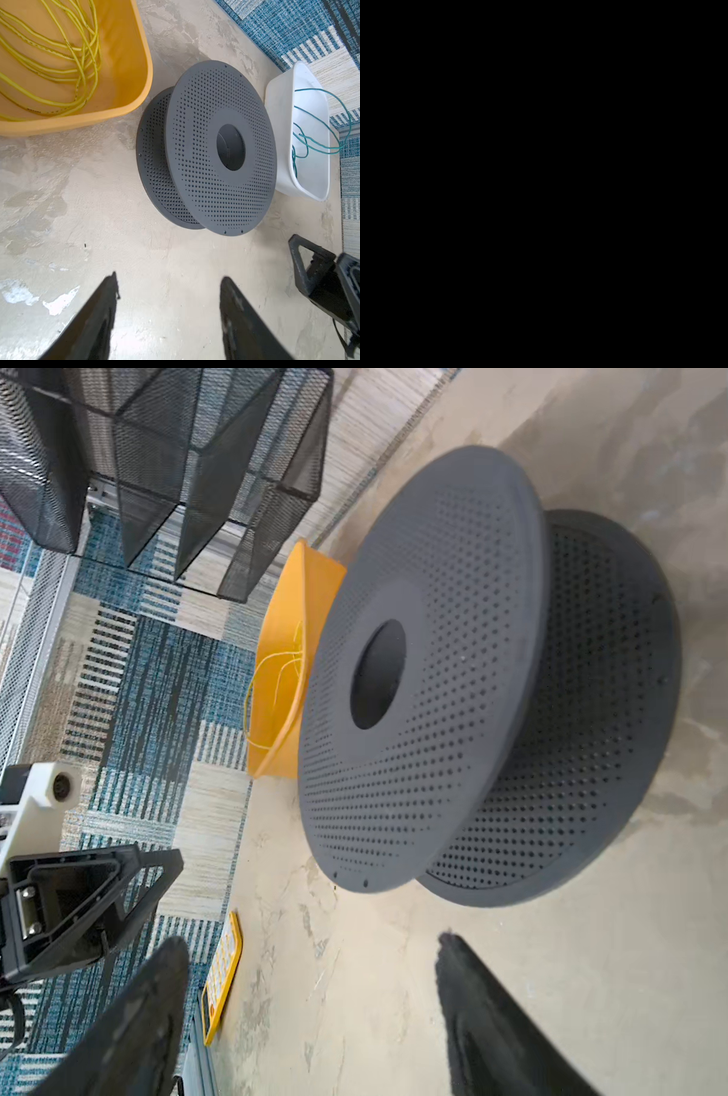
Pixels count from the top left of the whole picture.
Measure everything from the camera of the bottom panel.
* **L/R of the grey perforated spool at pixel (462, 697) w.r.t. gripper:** Right.
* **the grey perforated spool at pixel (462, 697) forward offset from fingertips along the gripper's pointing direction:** 6.8 cm.
